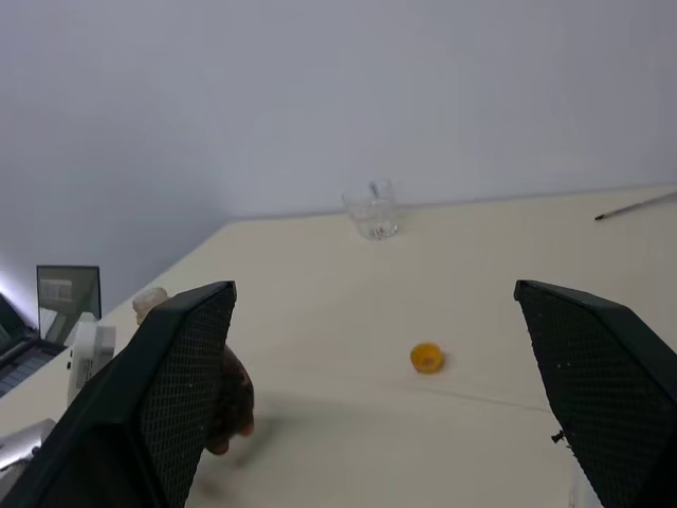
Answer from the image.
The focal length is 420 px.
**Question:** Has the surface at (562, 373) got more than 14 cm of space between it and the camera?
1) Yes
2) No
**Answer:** 2

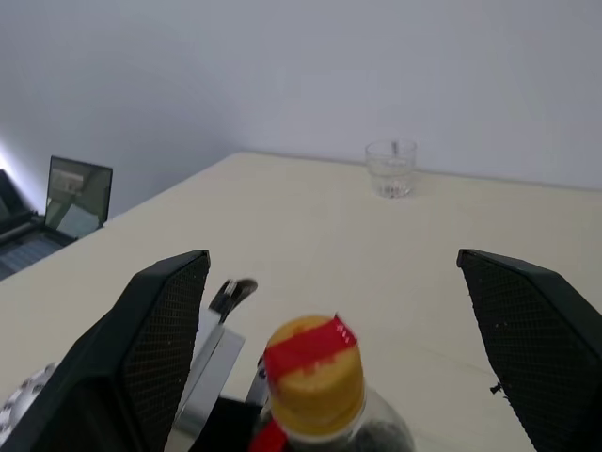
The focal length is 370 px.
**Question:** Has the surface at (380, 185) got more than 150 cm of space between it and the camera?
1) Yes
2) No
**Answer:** 2

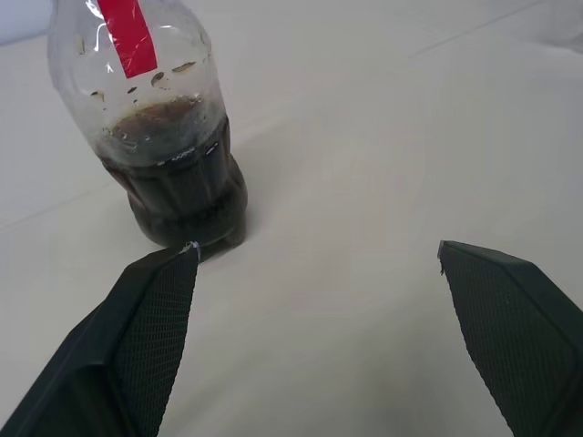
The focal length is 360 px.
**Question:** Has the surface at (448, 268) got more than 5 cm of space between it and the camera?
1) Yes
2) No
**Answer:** 1

